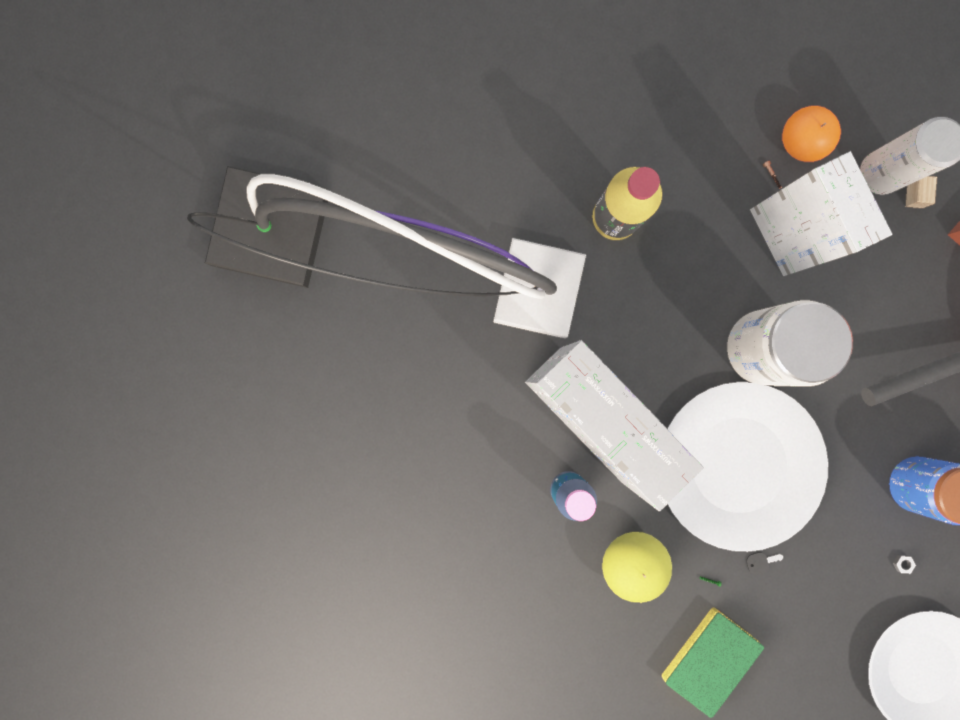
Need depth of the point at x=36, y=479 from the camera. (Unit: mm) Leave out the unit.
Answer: 968
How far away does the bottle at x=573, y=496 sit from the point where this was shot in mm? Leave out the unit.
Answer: 842
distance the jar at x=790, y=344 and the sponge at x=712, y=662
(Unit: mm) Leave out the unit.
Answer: 387
